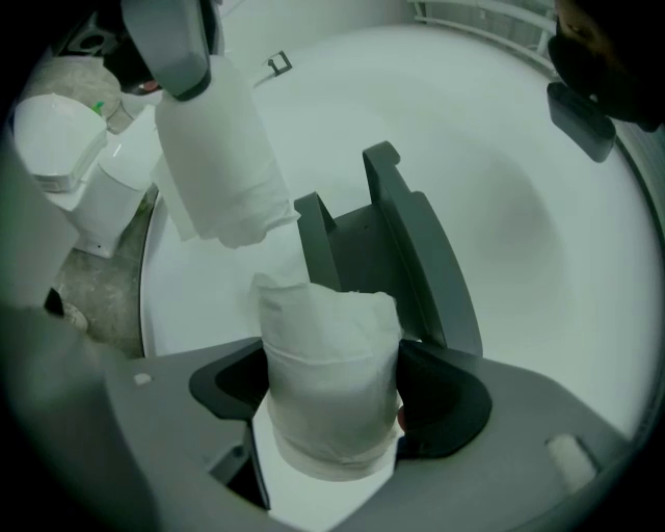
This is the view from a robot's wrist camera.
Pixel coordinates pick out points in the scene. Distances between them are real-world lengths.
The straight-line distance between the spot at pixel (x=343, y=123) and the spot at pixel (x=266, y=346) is 13.5 in.
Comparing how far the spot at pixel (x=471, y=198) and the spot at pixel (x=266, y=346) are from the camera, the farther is the spot at pixel (x=471, y=198).
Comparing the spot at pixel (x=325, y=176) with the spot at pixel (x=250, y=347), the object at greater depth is the spot at pixel (x=325, y=176).
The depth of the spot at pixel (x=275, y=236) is 8.7 in.
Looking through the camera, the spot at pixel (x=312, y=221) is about 4.7 in away.
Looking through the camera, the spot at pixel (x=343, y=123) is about 9.0 in away.
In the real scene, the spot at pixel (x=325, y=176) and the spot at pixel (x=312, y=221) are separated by 5.5 in, point to point.
